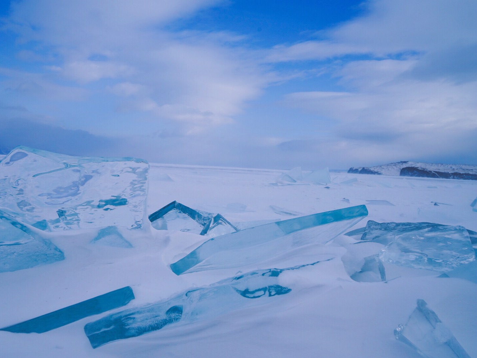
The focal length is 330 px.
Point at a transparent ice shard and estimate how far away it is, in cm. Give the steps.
Location: (190, 306)
Opposite edges: (86, 335), (316, 262)
Size in the image = √((316 - 86)² + (335 - 262)²) = 241 px
Physical size ≈ 71.7 cm
Depth = focal length · physical size / size in the image = 330 · 71.7 / 241 = 98.2 cm
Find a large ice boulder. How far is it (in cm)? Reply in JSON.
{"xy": [66, 189], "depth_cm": 165.3}
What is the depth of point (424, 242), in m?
1.429
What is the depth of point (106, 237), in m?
1.502
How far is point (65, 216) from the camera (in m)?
1.562
